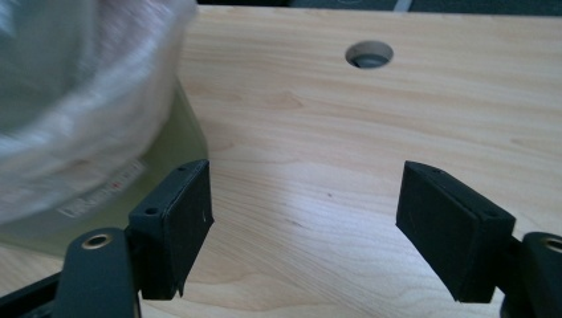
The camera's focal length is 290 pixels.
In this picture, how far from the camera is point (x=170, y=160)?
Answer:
19.6 centimetres
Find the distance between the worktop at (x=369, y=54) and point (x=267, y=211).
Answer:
20.4 centimetres
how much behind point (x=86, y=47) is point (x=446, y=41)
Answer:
16.9 centimetres
